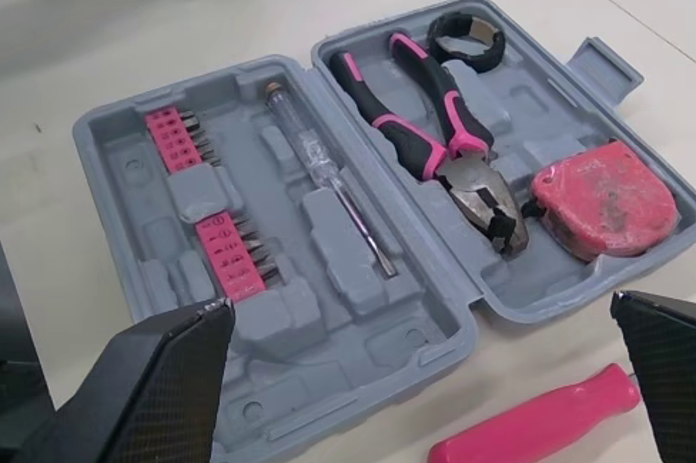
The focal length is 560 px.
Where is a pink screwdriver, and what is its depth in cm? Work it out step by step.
Position in the image: (472, 459)
Opposite edges: (519, 405), (545, 456)
Size in the image = √((545 − 519)² + (456 − 405)²) = 57 px
Physical size ≈ 1.9 cm
Depth = focal length × physical size / size in the image = 560 × 1.9 / 57 = 18.7 cm
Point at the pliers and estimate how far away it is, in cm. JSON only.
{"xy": [459, 167], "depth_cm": 26.6}
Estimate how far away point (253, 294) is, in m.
0.227
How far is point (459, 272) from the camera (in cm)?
23.7
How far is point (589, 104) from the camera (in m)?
0.291
